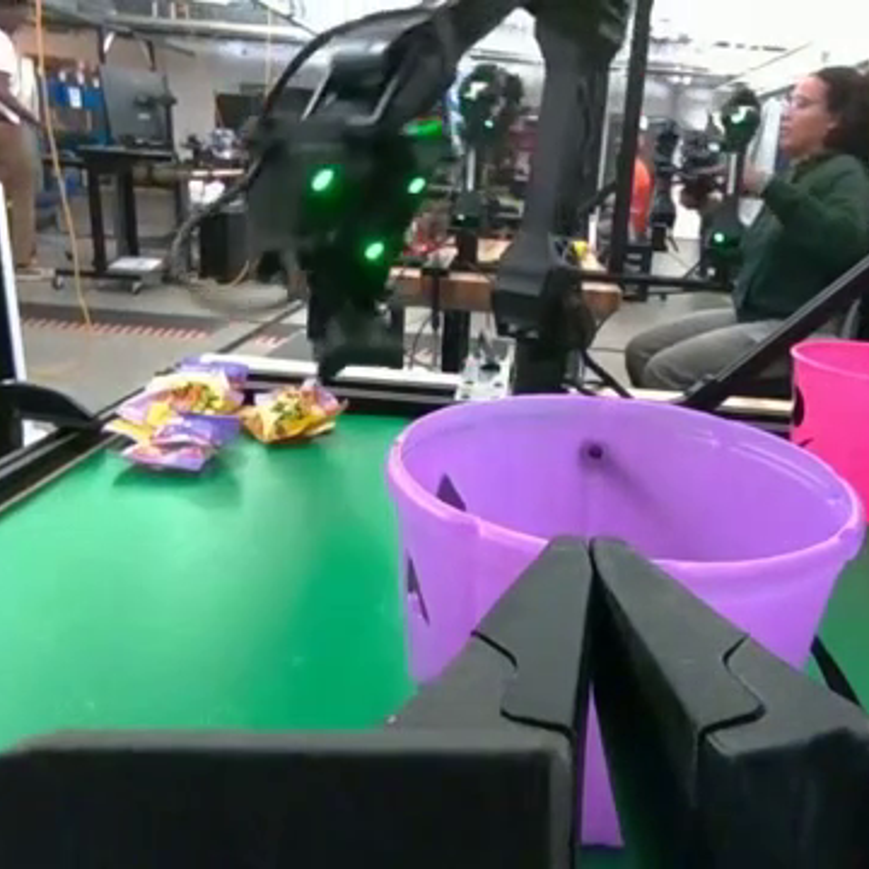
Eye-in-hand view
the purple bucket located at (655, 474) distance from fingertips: 10.8 inches.
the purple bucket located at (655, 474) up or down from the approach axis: Down.
